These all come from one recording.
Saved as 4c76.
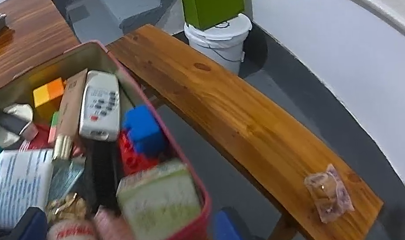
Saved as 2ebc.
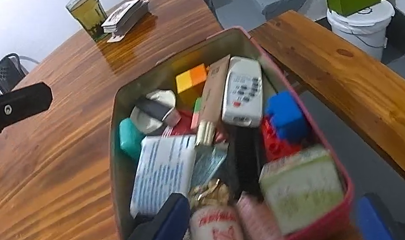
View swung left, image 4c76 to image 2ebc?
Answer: Yes
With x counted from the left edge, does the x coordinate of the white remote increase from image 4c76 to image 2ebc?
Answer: Yes
